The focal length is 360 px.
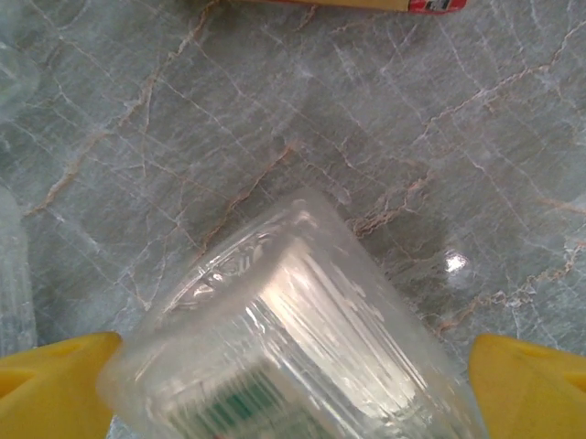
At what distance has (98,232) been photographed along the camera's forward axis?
0.128 metres

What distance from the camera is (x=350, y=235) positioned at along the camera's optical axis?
122 mm

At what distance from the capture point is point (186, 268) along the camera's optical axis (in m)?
0.128

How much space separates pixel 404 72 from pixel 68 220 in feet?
0.414

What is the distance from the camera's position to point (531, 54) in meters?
0.109

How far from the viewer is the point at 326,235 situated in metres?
0.122

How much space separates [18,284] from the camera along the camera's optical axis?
133 mm

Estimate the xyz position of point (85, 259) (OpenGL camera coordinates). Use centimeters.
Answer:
(-7.7, -1.6, -13.0)

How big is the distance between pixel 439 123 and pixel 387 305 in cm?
6.2

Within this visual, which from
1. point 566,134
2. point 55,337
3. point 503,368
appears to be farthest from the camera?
point 55,337

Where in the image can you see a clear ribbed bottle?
(294,310)

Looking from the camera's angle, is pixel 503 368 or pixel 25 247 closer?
pixel 503 368

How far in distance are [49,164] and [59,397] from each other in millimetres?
87

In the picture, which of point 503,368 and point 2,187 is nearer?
point 503,368

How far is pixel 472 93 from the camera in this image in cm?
11.2

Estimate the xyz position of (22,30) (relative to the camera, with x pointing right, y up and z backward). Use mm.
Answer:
(-90, 61, -117)

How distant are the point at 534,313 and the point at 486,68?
0.084 meters

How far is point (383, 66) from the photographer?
4.41 inches
